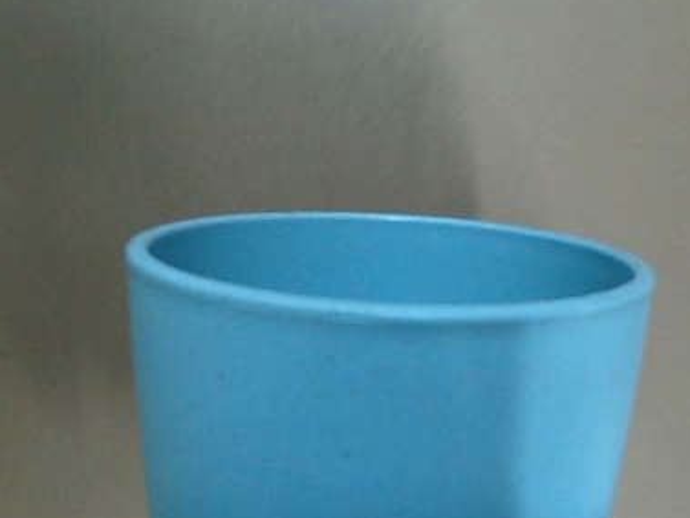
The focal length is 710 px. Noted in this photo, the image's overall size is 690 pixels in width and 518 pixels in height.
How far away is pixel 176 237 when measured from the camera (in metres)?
0.13

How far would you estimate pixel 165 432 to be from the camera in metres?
0.10

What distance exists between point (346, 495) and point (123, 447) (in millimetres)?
139

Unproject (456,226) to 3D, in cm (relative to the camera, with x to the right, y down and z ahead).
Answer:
(2.5, -0.7, 15.5)

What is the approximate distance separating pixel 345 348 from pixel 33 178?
15.4 cm

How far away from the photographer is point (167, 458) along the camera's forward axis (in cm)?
9.9

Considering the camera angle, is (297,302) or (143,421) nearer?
(297,302)

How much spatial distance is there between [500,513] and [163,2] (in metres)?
0.17

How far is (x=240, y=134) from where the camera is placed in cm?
20.3

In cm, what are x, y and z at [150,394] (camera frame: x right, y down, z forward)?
(-2.6, 1.9, 10.0)

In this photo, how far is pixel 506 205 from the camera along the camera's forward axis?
0.20 metres

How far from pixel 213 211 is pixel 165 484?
11.1 centimetres

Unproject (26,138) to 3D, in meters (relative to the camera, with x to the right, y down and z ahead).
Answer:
(-0.086, -0.033, 0.206)

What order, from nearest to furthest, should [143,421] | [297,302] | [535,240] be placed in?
[297,302] → [143,421] → [535,240]

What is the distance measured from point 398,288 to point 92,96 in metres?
0.10

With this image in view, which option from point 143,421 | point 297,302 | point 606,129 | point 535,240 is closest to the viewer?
point 297,302

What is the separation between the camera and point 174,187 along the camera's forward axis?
20.4cm

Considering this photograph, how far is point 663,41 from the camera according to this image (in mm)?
194

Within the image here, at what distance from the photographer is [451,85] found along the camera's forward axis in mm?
198

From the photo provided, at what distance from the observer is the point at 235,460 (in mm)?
90

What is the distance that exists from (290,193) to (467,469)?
12.8cm

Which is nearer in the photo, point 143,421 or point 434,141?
point 143,421

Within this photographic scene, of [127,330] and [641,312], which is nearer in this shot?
[641,312]
